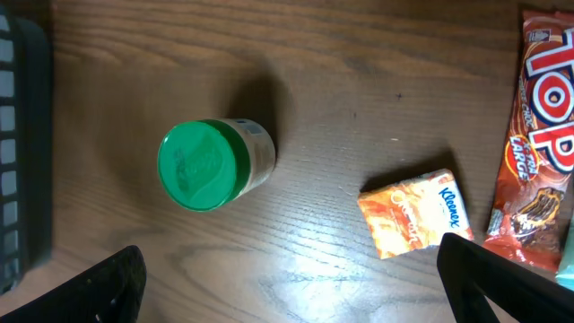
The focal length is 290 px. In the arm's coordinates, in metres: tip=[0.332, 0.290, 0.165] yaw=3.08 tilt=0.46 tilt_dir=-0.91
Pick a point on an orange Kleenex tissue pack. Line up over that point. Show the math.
Orange Kleenex tissue pack: at (413, 210)
Going straight down, the gripper lands at: (345, 183)
Offset right in the image ≈ 0.054 m
Offset up in the image ≈ -0.013 m
Image right, in the arm's axes = (cos(yaw), sin(yaw)) = (cos(3.08), sin(3.08)) = (-0.998, 0.062)
Image up, in the arm's axes = (-sin(yaw), cos(yaw)) = (-0.062, -0.998)
Move = offset right × image right + offset up × image up = 0.054 × (-0.998, 0.062) + (-0.013) × (-0.062, -0.998) = (-0.053, 0.016) m
Target = tip + move = (0.332, 0.290) + (-0.053, 0.016) = (0.279, 0.306) m
Length of the move = √((-0.053)² + 0.016²) = 0.055 m
Lined up before moving (within 0.02 m)? 0.055 ≥ 0.02, so no
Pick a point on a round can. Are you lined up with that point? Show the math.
Round can: at (216, 155)
Going straight down, the gripper lands at: (345, 183)
Offset right in the image ≈ -0.078 m
Offset up in the image ≈ 0.028 m
Image right, in the arm's axes = (cos(yaw), sin(yaw)) = (cos(3.08), sin(3.08)) = (-0.998, 0.062)
Image up, in the arm's axes = (-sin(yaw), cos(yaw)) = (-0.062, -0.998)
Move = offset right × image right + offset up × image up = -0.078 × (-0.998, 0.062) + 0.028 × (-0.062, -0.998) = (0.076, -0.033) m
Target = tip + move = (0.332, 0.290) + (0.076, -0.033) = (0.408, 0.257) m
Length of the move = √(0.076² + (-0.033)²) = 0.083 m
Lined up (within 0.02 m)? 0.083 ≥ 0.02, so no
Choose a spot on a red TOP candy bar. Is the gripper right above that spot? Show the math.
Red TOP candy bar: at (536, 166)
Going straight down, the gripper lands at: (345, 183)
Offset right in the image ≈ 0.129 m
Offset up in the image ≈ 0.023 m
Image right, in the arm's axes = (cos(yaw), sin(yaw)) = (cos(3.08), sin(3.08)) = (-0.998, 0.062)
Image up, in the arm's axes = (-sin(yaw), cos(yaw)) = (-0.062, -0.998)
Move = offset right × image right + offset up × image up = 0.129 × (-0.998, 0.062) + 0.023 × (-0.062, -0.998) = (-0.130, -0.015) m
Target = tip + move = (0.332, 0.290) + (-0.130, -0.015) = (0.202, 0.275) m
Length of the move = √((-0.130)² + (-0.015)²) = 0.131 m
Lined up (within 0.02 m)? 0.131 ≥ 0.02, so no
